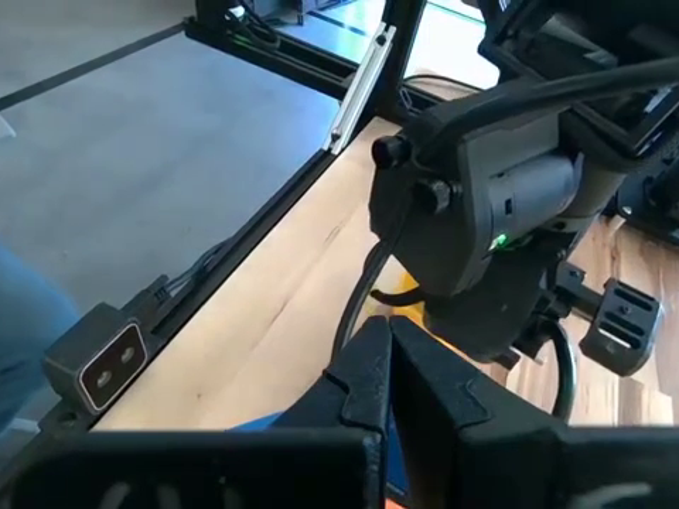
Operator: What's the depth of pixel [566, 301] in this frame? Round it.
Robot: 11 in
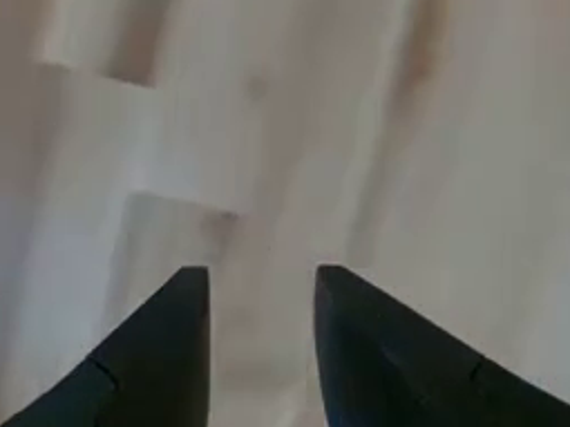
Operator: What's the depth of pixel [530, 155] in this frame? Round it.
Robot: 12 in
